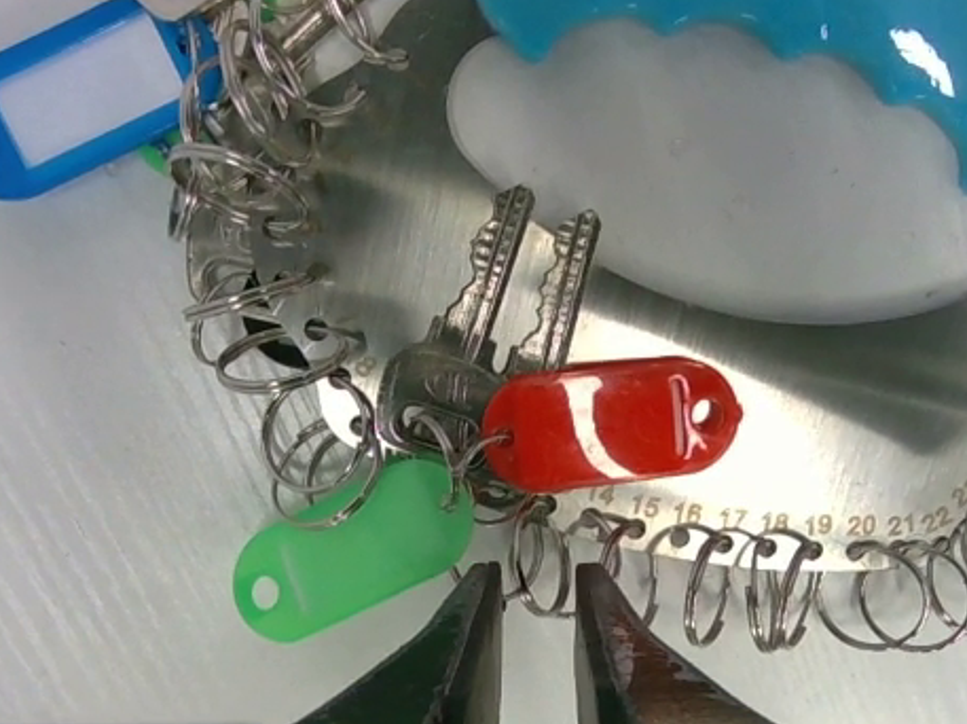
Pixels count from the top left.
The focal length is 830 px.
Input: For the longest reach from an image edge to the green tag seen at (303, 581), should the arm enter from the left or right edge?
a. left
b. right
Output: b
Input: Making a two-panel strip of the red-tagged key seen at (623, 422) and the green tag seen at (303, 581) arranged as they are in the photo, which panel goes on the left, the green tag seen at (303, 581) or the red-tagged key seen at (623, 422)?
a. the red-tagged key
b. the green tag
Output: b
